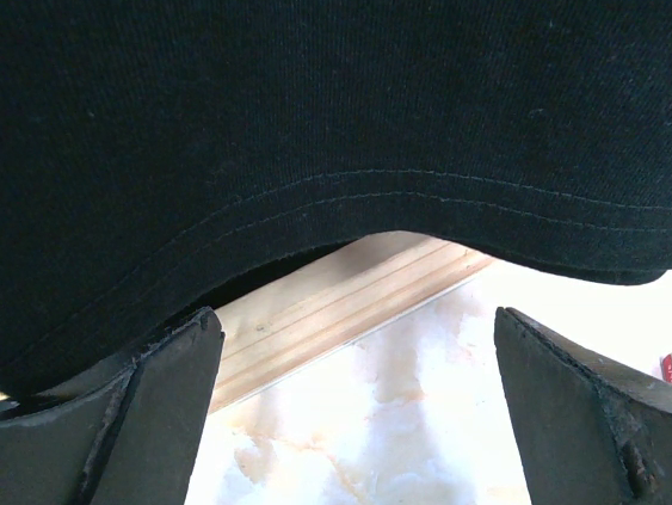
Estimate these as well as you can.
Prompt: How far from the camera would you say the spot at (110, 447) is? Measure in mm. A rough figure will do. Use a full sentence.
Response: From where the picture was taken, the spot at (110, 447) is about 85 mm away.

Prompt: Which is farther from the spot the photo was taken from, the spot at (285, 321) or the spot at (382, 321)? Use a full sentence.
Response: Measured from the camera, the farther of the spot at (285, 321) and the spot at (382, 321) is the spot at (382, 321).

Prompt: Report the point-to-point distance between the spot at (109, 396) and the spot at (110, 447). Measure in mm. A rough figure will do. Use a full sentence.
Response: The vector from the spot at (109, 396) to the spot at (110, 447) has a length of 9 mm.

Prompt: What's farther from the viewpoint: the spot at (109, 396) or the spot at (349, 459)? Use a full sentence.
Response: Between the spot at (349, 459) and the spot at (109, 396), the one that lies farther from the camera is the spot at (349, 459).

